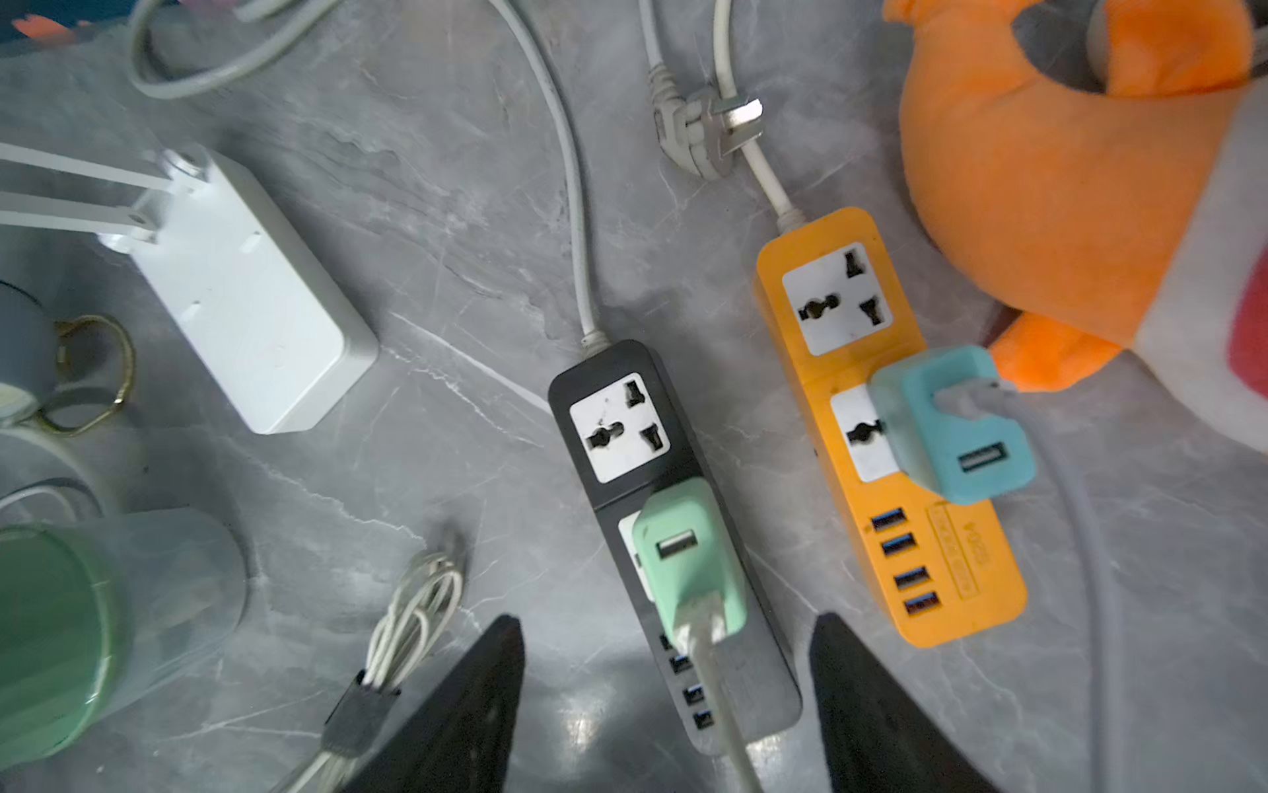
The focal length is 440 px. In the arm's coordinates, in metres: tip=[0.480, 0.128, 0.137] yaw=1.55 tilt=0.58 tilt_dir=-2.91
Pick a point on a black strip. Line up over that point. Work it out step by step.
Black strip: at (603, 357)
Spot straight below the gripper: (677, 577)
Offset right in the image ≈ -0.037 m
Offset up in the image ≈ 0.070 m
Image right, in the arm's axes = (cos(yaw), sin(yaw)) = (cos(1.55), sin(1.55)) = (0.021, 1.000)
Image up, in the arm's axes = (-sin(yaw), cos(yaw)) = (-1.000, 0.021)
Move = offset right × image right + offset up × image up = -0.037 × (0.021, 1.000) + 0.070 × (-1.000, 0.021) = (-0.071, -0.036) m
Goal = tip + move = (0.480, 0.128) + (-0.071, -0.036) = (0.409, 0.092) m
Distance to move = √((-0.071)² + (-0.036)²) = 0.080 m
Lined up to begin with (within 0.02 m)? 0.080 ≥ 0.02, so no
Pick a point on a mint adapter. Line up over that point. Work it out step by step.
Mint adapter: at (689, 556)
Spot straight below the gripper: (677, 577)
Offset right in the image ≈ 0.004 m
Offset up in the image ≈ 0.006 m
Image right, in the arm's axes = (cos(yaw), sin(yaw)) = (cos(1.55), sin(1.55)) = (0.021, 1.000)
Image up, in the arm's axes = (-sin(yaw), cos(yaw)) = (-1.000, 0.021)
Move = offset right × image right + offset up × image up = 0.004 × (0.021, 1.000) + 0.006 × (-1.000, 0.021) = (-0.006, 0.004) m
Goal = tip + move = (0.480, 0.128) + (-0.006, 0.004) = (0.474, 0.132) m
Distance to move = √((-0.006)² + 0.004²) = 0.007 m
Lined up to begin with (within 0.02 m)? 0.007 < 0.02, so yes
